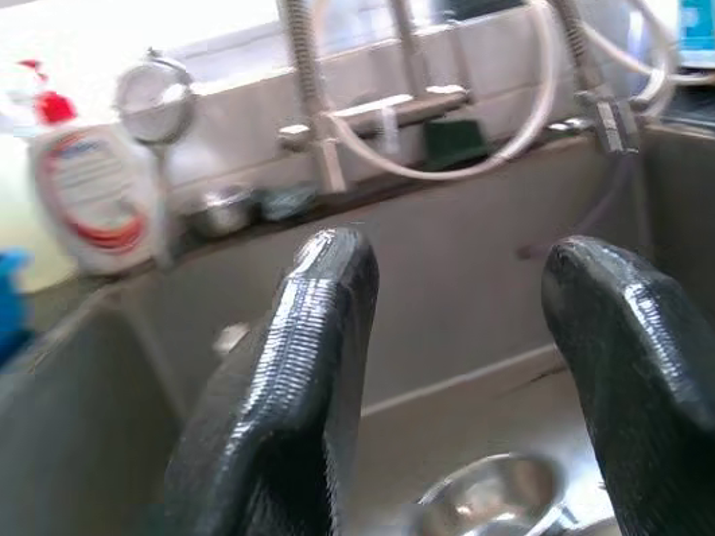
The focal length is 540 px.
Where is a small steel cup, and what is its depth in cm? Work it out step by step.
Pixel: (493, 517)
Endpoints: (420, 498), (560, 498)
Size in the image = 560 − 420 = 140 px
Actual size ≈ 10.2 cm
Depth = focal length × actual size / size in the image = 540 × 10.2 / 140 = 39.3 cm
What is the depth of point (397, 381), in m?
0.543
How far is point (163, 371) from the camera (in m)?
0.486
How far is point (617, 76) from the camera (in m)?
0.516
